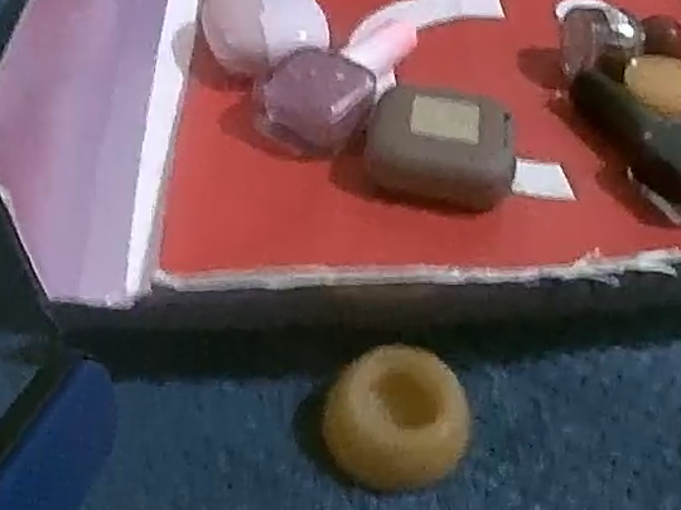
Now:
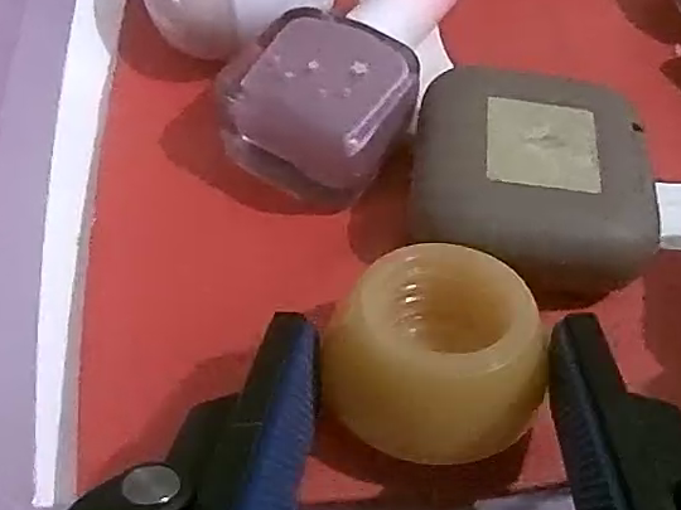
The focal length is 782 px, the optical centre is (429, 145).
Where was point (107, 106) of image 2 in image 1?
[182, 101]
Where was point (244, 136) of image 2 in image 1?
[268, 115]
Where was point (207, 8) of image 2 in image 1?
[249, 46]
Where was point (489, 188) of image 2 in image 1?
[411, 138]
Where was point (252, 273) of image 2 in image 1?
[270, 191]
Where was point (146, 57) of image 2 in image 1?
[208, 76]
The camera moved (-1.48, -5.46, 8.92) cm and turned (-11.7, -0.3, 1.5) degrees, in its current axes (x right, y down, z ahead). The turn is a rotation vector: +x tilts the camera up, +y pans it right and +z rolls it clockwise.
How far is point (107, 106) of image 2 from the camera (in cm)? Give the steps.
In image 1: (182, 101)
Lens distortion: too large to triangulate
Depth by eye ≈ 15.4 cm
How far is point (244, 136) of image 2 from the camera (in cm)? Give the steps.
In image 1: (268, 115)
Lens distortion: small
With the camera's turn undone = (268, 115) rotated by (11.7, 0.3, -1.5) degrees = (265, -44)
Disparity in y = -44 - 136 = -180 px
Pixels from centre = -44 - 145 = -189 px
Depth = (focal length * move down - pixels from centre * move ahead) / disparity = (782 * (-5.46) - (-189) * 8.92) / (-180) = (-4269.72 - (-1685.88)) / (-180) = -2583.84 / (-180) = 14.4 cm
